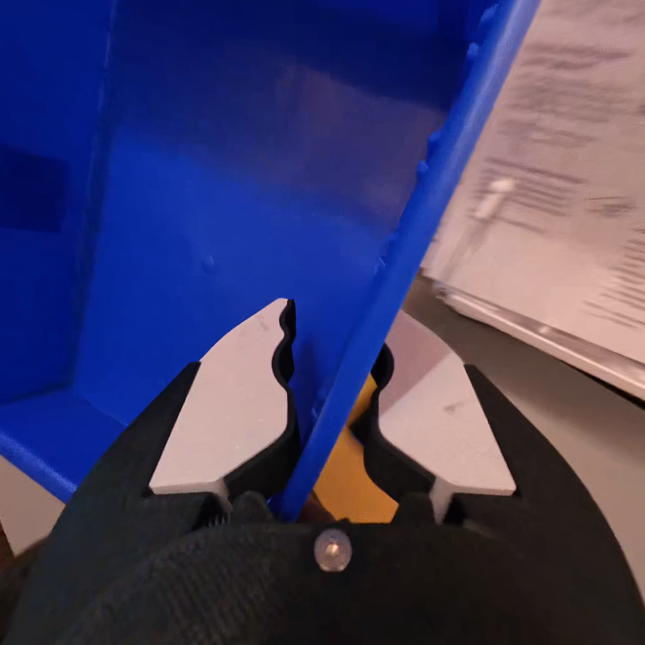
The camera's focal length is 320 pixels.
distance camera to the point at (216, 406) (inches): 3.1
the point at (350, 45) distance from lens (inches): 5.8
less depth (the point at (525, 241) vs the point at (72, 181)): point at (72, 181)
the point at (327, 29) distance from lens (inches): 5.9
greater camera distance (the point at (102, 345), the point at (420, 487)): point at (102, 345)
